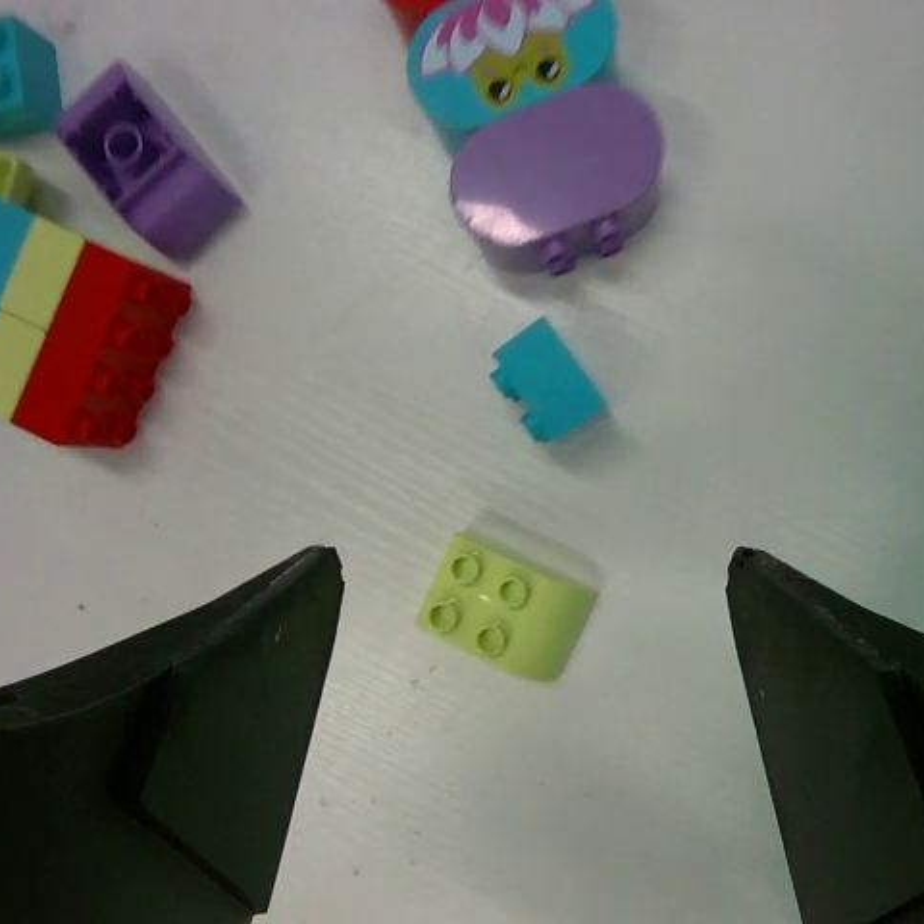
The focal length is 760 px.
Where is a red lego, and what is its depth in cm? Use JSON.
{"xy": [89, 385], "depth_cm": 23.6}
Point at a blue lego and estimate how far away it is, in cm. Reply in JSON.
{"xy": [539, 374], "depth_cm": 21.5}
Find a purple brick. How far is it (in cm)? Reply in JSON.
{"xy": [124, 135], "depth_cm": 24.6}
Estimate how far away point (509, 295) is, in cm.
24.9
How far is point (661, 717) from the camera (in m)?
0.241
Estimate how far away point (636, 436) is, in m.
0.243
